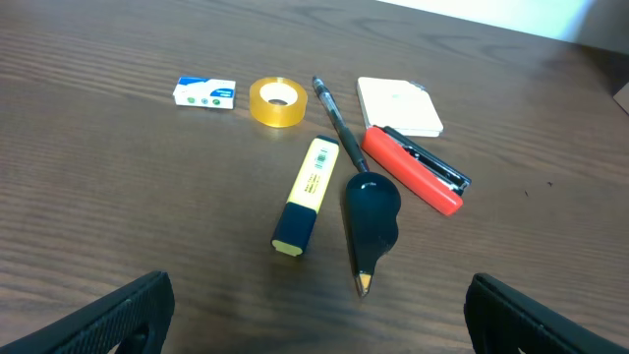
- If this image loads line by line from the bottom up, which of the black pen at pixel (348,142) or the yellow highlighter at pixel (293,230) appears on screen first?
A. the black pen B. the yellow highlighter
- B
- Going to the red stapler at pixel (427,175) after the yellow highlighter at pixel (293,230), would the gripper head right or left?
A. left B. right
- B
- If the robot grabbed at the view's centre and missed the white eraser at pixel (200,92), on which side of the white eraser at pixel (200,92) did that attempt land, right or left?
A. left B. right
- B
- Suppose I mirror this picture across its horizontal axis. Would the red stapler at pixel (427,175) then appear on the left or right?
A. left B. right
- B
- Seen from behind a backlit sign showing this photo, does the black pen at pixel (348,142) appear to the right or left of the white eraser at pixel (200,92)?
A. left B. right
- A
